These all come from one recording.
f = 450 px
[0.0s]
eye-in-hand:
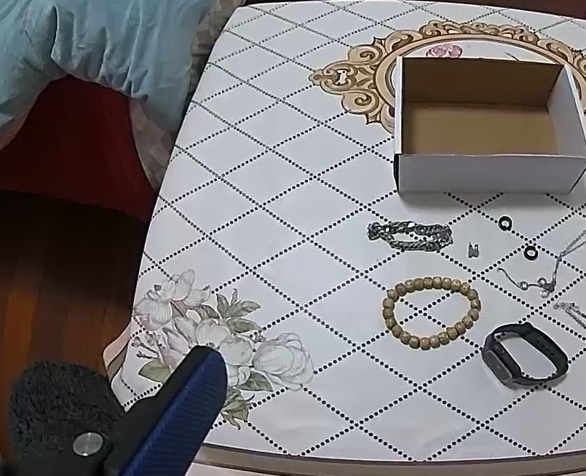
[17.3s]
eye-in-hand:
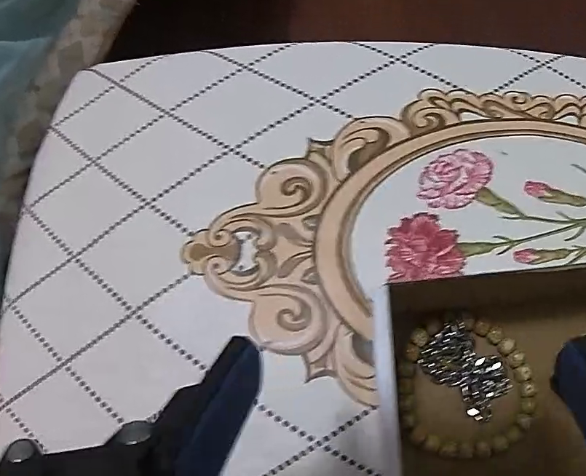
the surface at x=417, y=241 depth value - 24 cm.
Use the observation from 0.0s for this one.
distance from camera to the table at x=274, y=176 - 47 cm.
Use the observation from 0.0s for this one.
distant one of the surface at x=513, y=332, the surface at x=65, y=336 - The surface at x=65, y=336.
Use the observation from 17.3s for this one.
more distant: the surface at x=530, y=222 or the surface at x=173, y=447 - The surface at x=530, y=222.
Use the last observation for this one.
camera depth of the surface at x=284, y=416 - 22 cm.
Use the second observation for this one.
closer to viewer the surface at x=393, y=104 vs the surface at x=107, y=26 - The surface at x=393, y=104.
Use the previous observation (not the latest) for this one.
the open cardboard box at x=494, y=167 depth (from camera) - 37 cm.
